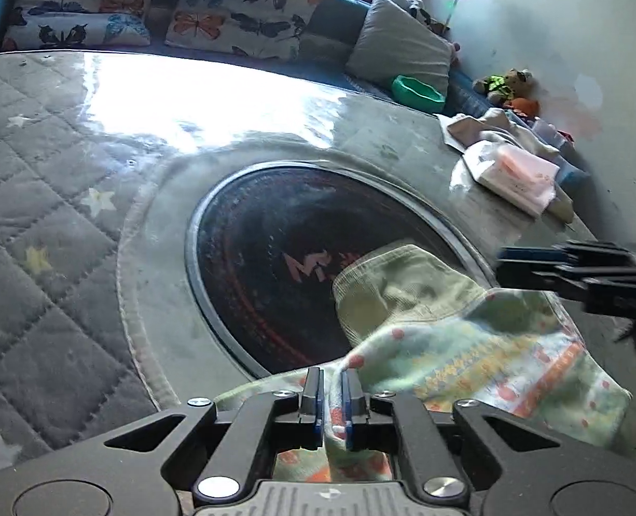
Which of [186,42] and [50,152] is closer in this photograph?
[50,152]

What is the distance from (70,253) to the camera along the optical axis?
18.3 centimetres

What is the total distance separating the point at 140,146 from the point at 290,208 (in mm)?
129

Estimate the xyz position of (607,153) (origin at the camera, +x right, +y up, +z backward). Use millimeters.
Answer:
(1371, 531, -1413)

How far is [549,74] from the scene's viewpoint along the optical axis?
1641mm

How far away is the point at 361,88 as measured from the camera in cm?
165.3

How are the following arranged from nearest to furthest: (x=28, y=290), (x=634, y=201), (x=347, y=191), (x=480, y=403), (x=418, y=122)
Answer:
(x=480, y=403)
(x=28, y=290)
(x=347, y=191)
(x=418, y=122)
(x=634, y=201)

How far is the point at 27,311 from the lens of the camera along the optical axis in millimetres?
150

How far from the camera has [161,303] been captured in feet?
0.62

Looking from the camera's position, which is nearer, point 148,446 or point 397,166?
point 148,446

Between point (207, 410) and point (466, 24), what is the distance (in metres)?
2.73

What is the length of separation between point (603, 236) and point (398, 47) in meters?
1.38

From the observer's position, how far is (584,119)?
1.50 meters

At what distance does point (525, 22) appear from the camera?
5.589 feet

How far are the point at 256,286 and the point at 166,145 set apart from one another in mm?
149

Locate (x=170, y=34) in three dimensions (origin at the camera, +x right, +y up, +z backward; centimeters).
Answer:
(-61.3, 93.0, -132.0)

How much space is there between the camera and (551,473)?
54 mm

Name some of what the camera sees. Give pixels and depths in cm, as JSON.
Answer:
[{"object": "pale green ribbed cuff", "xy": [397, 287], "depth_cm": 26.0}, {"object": "green bowl", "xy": [418, 90], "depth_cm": 177.8}, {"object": "black round plate", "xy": [278, 251], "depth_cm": 25.2}, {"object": "grey quilted cover", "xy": [8, 230], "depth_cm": 17.3}, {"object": "small patterned garment", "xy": [485, 360], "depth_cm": 22.2}]
